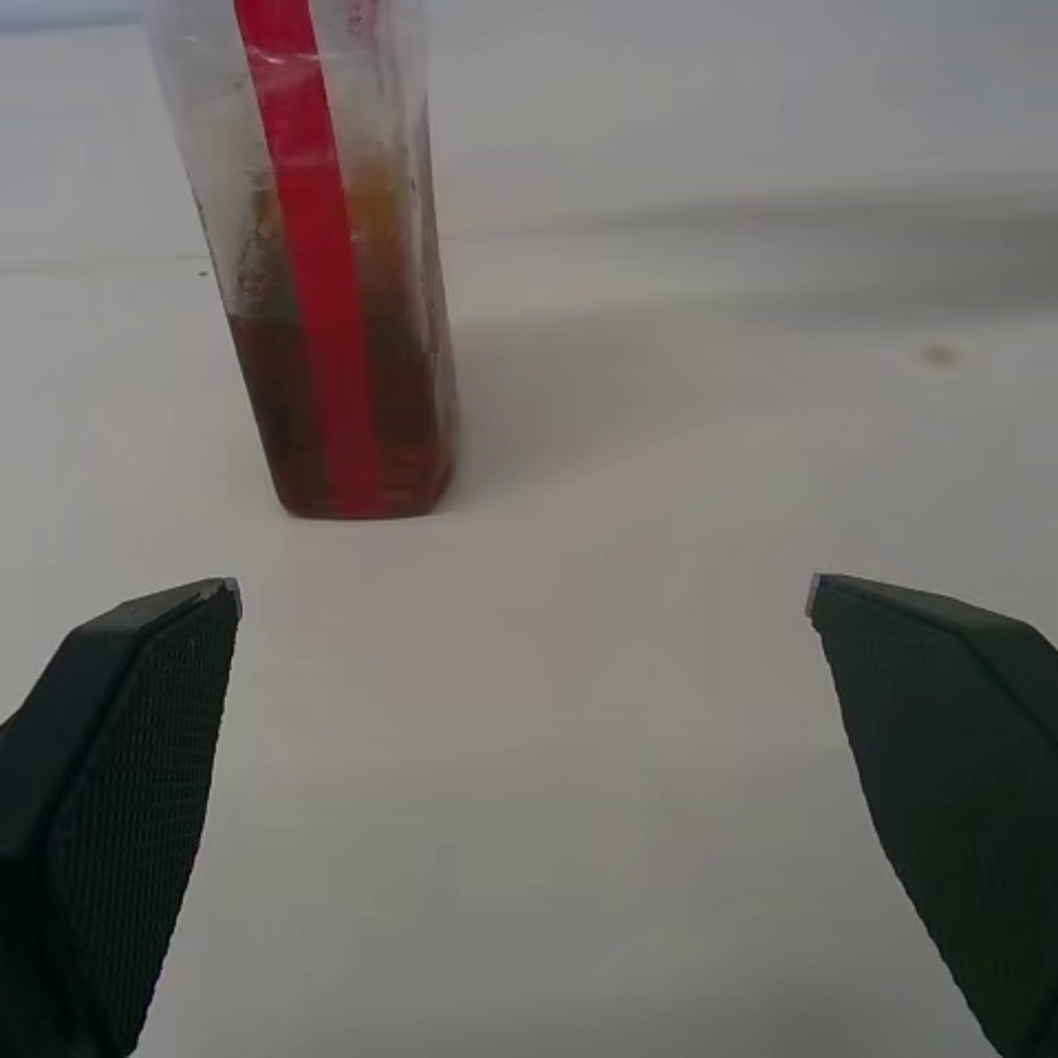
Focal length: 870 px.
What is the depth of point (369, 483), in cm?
20.4
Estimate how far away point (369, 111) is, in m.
0.157
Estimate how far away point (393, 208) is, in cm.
16.8
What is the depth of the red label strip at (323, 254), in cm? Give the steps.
True size ~ 1.2 cm
Edge pixels: (292, 261), (351, 249)
Size in pixels = sqrt((351 - 292)**2 + (261 - 249)**2) = 60 px
Distance = focal length * true size / size in pixels = 870 * 1.2 / 60 = 17.4 cm
